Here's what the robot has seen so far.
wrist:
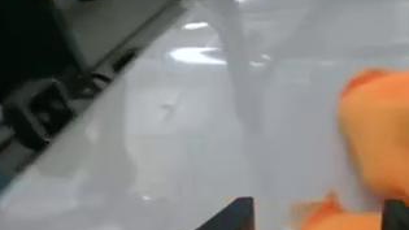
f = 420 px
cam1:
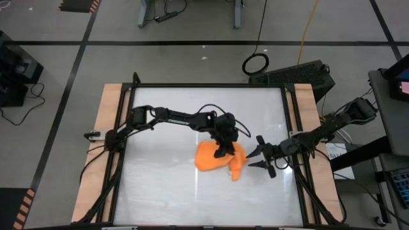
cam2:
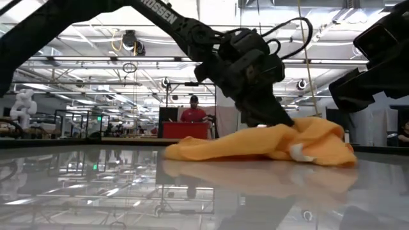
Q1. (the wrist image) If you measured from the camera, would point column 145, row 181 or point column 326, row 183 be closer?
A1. point column 326, row 183

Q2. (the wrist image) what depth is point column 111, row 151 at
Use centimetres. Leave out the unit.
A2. 35.9

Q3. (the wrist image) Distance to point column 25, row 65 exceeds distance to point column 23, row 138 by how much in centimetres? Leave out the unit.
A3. 203.8

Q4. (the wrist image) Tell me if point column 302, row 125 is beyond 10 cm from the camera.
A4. Yep

